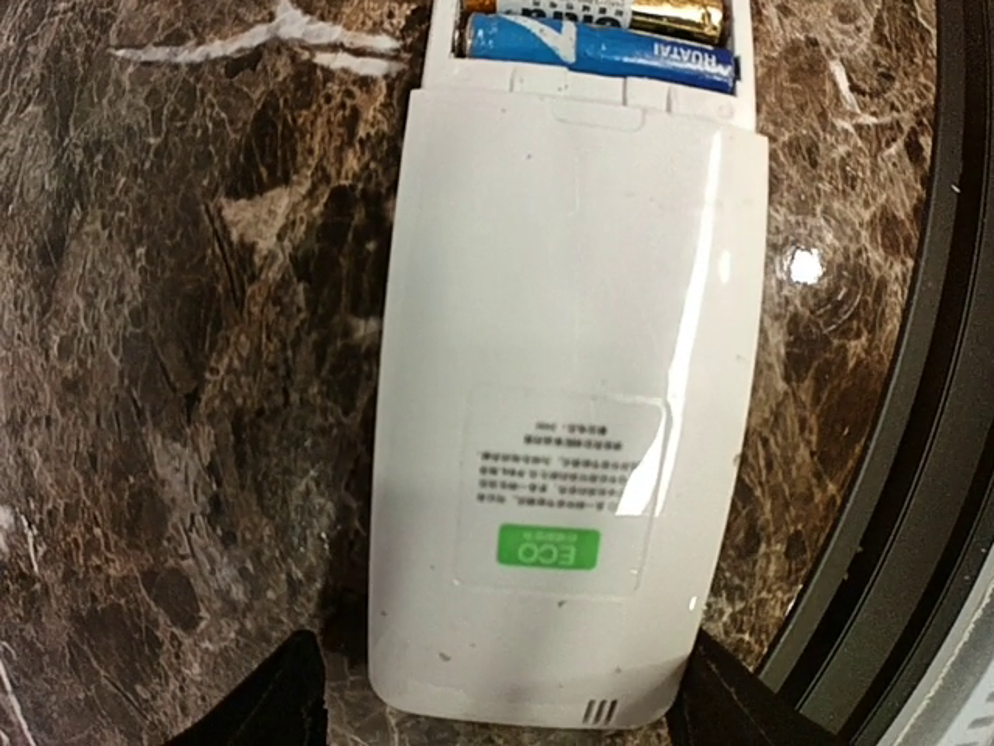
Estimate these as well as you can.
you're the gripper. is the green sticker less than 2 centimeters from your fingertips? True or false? False
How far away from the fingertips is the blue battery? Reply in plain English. Straight-line range from the fingertips to the blue battery: 10.6 centimeters.
